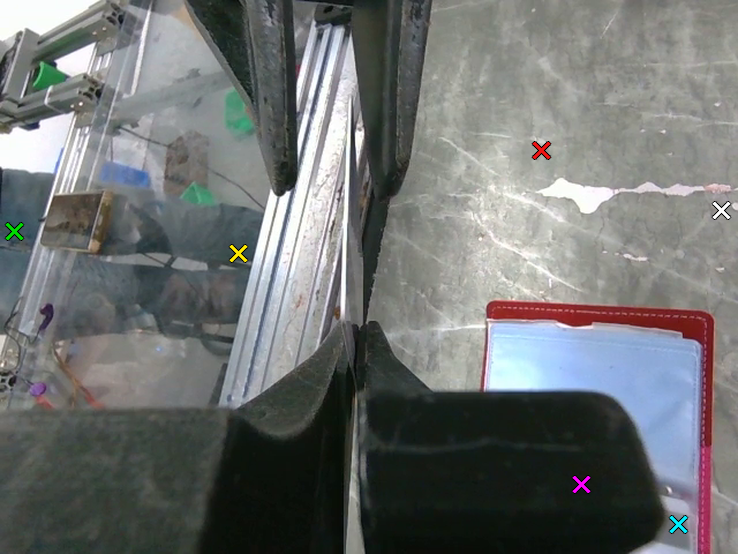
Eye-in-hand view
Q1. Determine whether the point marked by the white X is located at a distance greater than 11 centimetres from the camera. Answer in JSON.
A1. {"answer": true}

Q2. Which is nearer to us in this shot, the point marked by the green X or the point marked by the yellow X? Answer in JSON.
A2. {"answer": "point marked by the yellow X"}

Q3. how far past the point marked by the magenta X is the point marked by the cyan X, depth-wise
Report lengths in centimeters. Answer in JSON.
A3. {"answer_cm": 15.4}

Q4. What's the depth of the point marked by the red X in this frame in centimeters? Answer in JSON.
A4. {"answer_cm": 26.6}

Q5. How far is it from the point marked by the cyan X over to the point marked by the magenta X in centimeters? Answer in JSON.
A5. {"answer_cm": 20.9}

